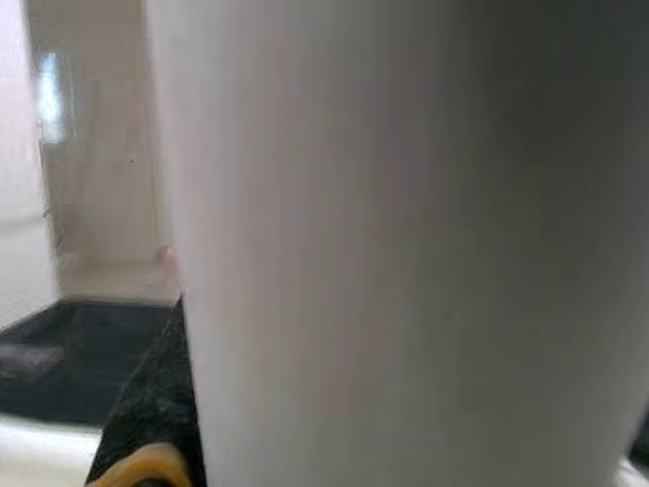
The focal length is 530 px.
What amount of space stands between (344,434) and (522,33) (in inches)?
1.70

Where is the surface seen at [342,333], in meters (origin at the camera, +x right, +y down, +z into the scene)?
(0.002, 0.009, 0.053)

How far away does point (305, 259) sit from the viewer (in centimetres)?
5.1

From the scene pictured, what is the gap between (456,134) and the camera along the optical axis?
0.044 meters

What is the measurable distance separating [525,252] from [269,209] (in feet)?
0.077

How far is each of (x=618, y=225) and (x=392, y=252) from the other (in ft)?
0.066

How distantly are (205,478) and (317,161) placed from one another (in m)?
0.045

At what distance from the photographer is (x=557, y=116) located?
0.043 meters

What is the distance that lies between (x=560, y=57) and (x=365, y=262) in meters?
0.023

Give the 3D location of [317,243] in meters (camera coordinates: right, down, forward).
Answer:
(-0.001, 0.000, 0.050)

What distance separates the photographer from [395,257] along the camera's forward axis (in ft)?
0.161

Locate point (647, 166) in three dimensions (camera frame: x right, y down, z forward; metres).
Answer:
(0.027, -0.007, 0.046)

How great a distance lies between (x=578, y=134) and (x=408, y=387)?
0.029 m

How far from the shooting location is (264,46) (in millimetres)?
43

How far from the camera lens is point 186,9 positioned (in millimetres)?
46

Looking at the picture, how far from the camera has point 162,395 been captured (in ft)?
0.222

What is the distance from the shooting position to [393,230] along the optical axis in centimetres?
4.8

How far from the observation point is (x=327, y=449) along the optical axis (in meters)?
0.060
